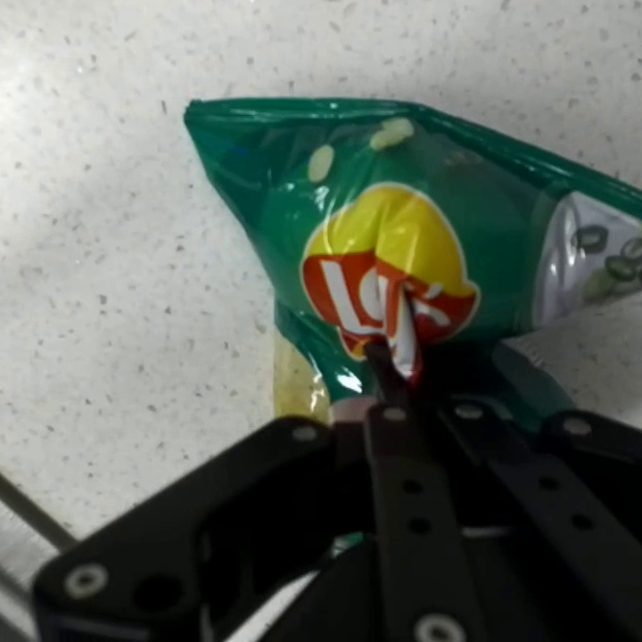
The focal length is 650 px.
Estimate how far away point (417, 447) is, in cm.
10.9
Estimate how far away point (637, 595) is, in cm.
7.5
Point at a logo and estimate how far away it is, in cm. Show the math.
Pixel: (388, 286)
Endpoints: (339, 211), (439, 341)
Size in the image = √((439 - 339)² + (341 - 211)²) = 164 px
True size ≈ 3.7 cm
Depth = focal length · true size / size in the image = 650 · 3.7 / 164 = 14.7 cm
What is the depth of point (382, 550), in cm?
8.2
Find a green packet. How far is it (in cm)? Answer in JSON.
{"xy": [439, 234], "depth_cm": 13.8}
